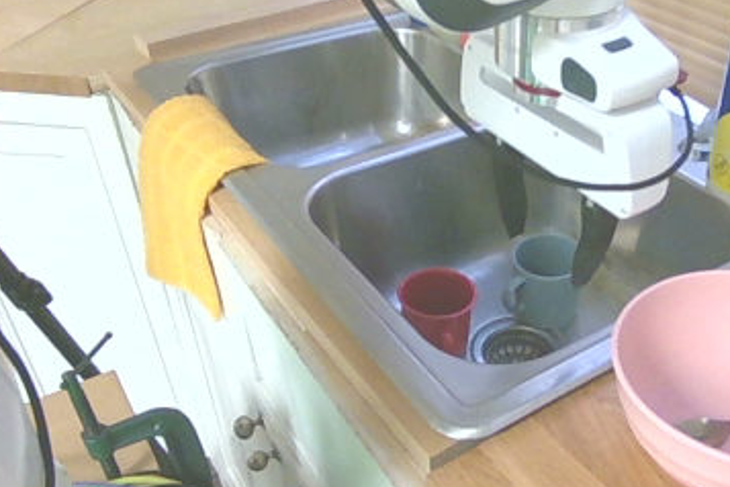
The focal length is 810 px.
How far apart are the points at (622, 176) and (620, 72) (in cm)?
6.7
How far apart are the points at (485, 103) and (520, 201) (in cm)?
9.0
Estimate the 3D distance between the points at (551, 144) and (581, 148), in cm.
3.4
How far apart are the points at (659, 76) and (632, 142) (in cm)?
4.4
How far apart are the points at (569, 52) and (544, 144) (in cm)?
9.4
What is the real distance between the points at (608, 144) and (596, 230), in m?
0.083
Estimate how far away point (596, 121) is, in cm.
52.4
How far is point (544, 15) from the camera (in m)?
0.511
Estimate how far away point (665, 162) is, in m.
0.530
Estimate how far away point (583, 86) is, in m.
0.504
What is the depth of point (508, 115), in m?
0.614
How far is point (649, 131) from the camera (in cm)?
51.2
